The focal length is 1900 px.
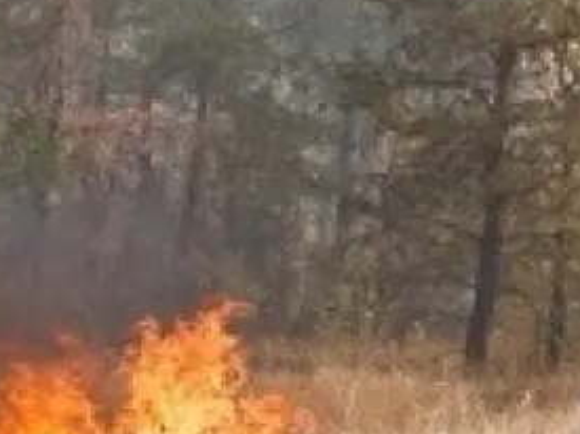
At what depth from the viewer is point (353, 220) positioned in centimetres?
4033

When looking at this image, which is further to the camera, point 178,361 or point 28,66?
point 28,66

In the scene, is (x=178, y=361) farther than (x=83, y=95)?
No

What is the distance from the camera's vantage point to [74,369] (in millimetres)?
16528

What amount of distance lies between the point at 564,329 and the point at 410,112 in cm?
431

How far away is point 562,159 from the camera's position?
29788mm

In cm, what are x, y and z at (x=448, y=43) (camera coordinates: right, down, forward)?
(247, -272, 3016)

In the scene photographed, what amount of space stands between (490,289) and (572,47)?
13.1 feet

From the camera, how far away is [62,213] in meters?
37.2

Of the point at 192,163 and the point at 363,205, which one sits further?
the point at 192,163

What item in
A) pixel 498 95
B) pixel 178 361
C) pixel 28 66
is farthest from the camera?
pixel 28 66

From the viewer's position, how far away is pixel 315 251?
38094mm

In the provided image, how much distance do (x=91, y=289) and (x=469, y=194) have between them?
6513 mm

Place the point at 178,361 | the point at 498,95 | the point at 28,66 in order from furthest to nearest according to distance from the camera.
the point at 28,66 → the point at 498,95 → the point at 178,361

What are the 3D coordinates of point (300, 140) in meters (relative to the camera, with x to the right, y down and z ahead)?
(0.21, -1.57, 39.07)

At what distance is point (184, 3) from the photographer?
41.2 metres

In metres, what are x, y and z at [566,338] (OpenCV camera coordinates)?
(4.49, 1.98, 31.50)

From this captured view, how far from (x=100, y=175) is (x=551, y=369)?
14.2 m

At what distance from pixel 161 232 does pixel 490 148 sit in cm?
1151

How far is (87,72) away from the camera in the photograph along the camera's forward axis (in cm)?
4472

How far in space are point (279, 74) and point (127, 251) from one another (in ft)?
22.1

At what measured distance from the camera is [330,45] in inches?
1984

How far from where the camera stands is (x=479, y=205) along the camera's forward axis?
31.2 m
